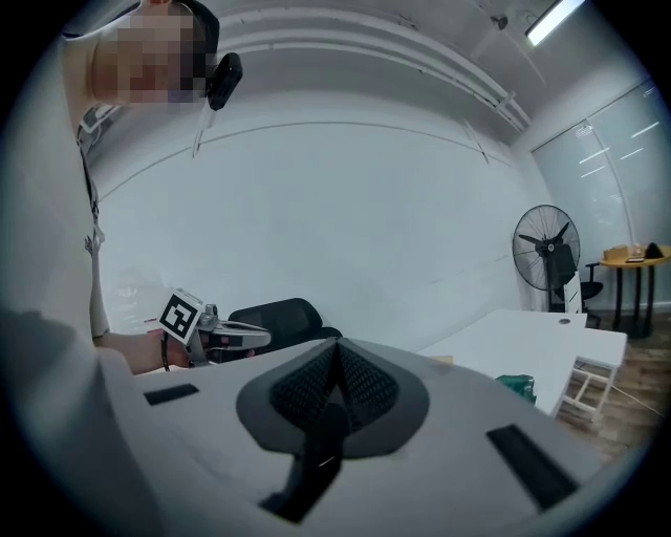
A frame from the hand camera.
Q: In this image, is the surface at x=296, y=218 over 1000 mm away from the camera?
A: no
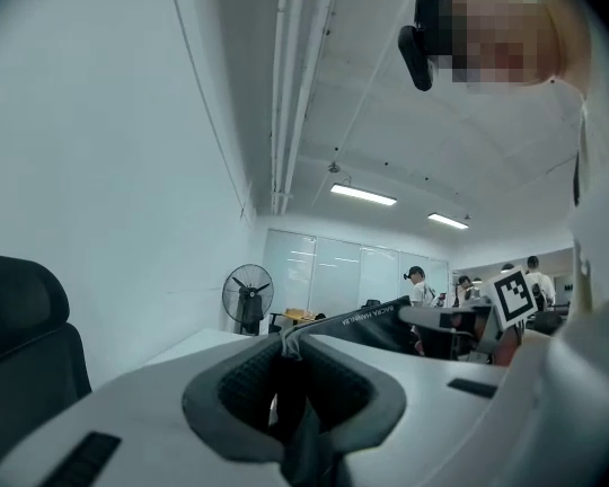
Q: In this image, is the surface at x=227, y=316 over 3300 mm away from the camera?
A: no
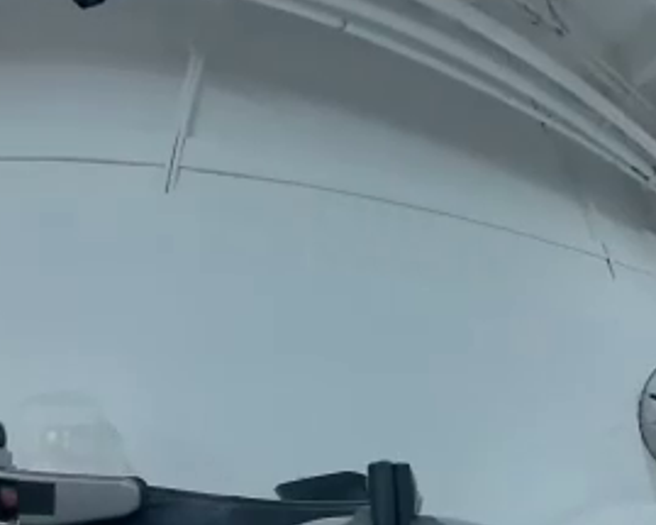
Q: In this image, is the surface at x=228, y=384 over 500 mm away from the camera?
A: yes
